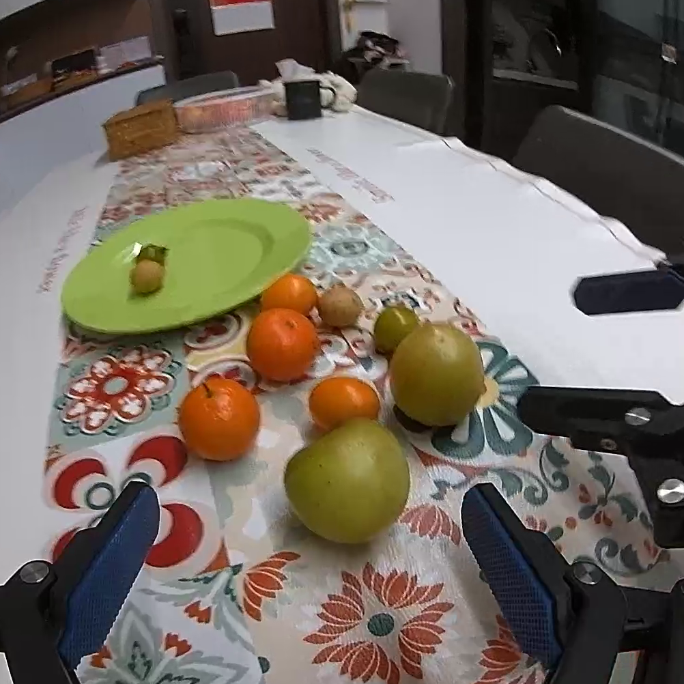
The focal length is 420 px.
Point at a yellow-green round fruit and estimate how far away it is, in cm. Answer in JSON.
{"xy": [347, 487], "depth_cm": 14.4}
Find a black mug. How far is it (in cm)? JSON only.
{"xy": [305, 92], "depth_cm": 78.1}
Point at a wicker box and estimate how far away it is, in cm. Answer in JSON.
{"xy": [149, 126], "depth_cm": 74.9}
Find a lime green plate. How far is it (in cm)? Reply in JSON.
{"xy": [225, 246], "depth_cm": 35.9}
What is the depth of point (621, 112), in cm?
155.9
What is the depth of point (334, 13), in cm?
165.0
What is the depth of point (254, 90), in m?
0.929
